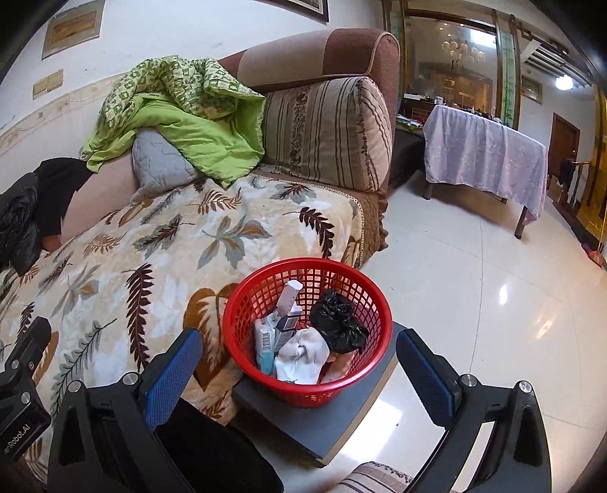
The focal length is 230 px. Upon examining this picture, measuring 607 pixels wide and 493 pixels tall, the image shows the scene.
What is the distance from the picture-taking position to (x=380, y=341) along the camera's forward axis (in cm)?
24.6

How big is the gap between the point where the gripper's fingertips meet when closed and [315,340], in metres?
0.18

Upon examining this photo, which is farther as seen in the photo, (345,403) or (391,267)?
(391,267)

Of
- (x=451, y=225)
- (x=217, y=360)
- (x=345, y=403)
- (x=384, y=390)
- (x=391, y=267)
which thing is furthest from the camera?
(x=451, y=225)

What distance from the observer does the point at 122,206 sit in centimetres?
67.9

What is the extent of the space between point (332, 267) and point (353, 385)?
21.5 centimetres

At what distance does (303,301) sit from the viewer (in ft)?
1.22

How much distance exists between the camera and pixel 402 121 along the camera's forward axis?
1.98m

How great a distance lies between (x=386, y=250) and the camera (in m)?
1.10

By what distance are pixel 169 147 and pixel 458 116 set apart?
171.3 cm

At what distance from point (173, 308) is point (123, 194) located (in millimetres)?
686

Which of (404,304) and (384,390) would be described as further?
(404,304)

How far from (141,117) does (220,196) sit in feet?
1.75

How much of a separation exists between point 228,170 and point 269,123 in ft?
0.78

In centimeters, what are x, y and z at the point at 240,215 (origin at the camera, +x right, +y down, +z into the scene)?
(-12.9, -10.3, 49.3)

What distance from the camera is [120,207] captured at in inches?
26.50

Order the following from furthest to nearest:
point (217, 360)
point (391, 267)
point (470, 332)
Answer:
1. point (391, 267)
2. point (470, 332)
3. point (217, 360)

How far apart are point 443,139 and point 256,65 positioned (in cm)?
134.6

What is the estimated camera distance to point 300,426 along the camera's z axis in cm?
31.1

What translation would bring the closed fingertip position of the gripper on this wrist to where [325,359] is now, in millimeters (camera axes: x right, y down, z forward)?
(33, 92, 160)

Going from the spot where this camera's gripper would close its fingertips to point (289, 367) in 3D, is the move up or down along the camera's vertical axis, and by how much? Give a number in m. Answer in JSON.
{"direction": "down", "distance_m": 0.099}

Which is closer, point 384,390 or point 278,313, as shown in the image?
point 278,313

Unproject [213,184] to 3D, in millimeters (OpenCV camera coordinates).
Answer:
(-260, -235, 642)

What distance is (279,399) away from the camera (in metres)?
0.35

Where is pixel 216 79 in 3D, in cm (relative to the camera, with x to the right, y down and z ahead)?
(-29.7, -65.5, 60.5)

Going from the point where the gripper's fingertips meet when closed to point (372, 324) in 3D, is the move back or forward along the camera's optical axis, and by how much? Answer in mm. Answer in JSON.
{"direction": "forward", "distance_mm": 174}

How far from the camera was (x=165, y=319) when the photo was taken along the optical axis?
283 millimetres
